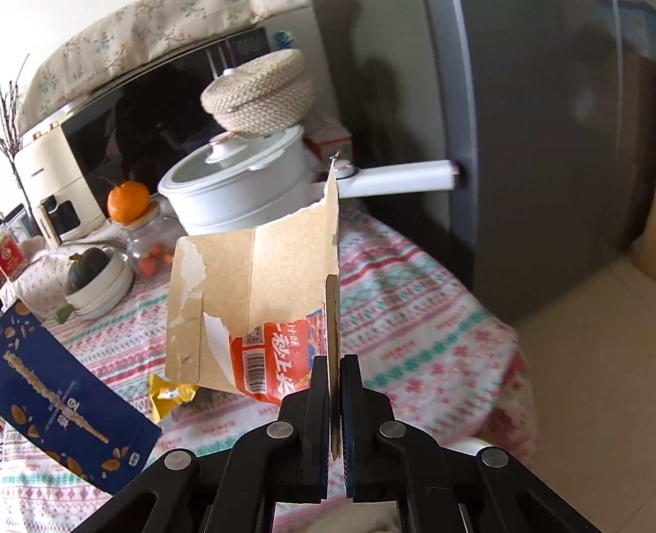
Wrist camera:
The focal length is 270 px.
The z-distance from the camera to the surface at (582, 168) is 16.7 in.
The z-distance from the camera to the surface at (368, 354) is 12.3 in.
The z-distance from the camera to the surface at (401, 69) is 16.5 in.
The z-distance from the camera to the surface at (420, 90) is 15.7 in.
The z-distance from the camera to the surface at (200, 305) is 7.0 in.
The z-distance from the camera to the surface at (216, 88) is 15.5 in.
